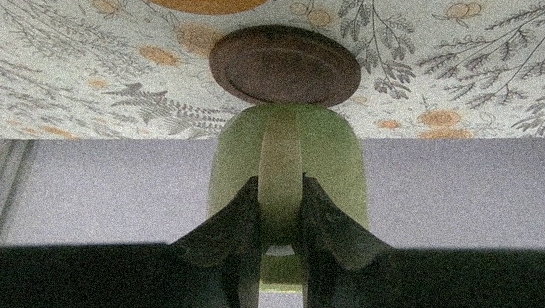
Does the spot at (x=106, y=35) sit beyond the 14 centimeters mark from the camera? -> yep
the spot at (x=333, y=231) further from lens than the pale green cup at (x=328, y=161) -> nope
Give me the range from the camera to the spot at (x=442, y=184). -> around 32.5 centimeters
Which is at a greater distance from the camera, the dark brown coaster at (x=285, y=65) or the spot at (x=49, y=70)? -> the spot at (x=49, y=70)
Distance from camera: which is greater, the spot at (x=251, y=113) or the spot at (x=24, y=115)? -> the spot at (x=24, y=115)
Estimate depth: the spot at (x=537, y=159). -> around 30.3 centimeters
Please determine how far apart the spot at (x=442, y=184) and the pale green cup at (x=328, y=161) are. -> around 21.5 centimeters
